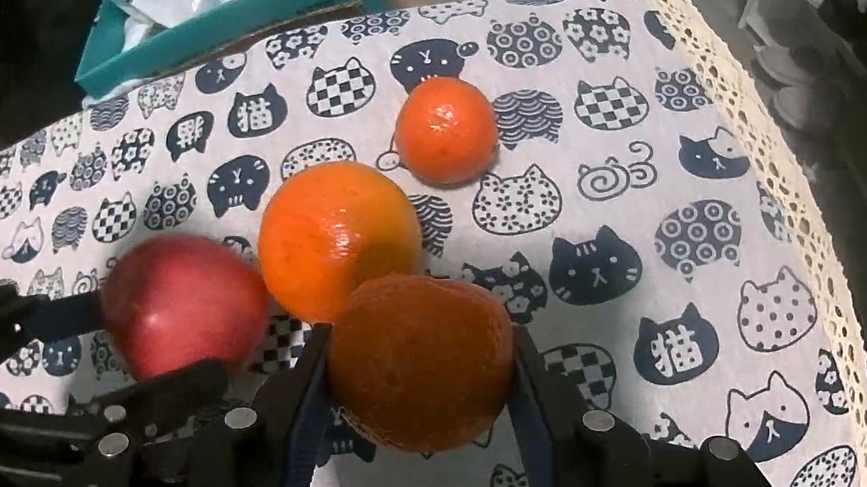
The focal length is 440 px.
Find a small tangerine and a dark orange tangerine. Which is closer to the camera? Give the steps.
Small tangerine: at (446, 130), depth ≈ 18.2 cm
Dark orange tangerine: at (419, 360), depth ≈ 8.9 cm
Comparison: 8.9 < 18.2
Closer to the camera: dark orange tangerine
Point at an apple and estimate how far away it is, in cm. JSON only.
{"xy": [184, 304], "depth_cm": 13.9}
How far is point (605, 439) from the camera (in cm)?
6.7
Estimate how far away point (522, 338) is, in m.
0.106
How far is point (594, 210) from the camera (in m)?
0.191
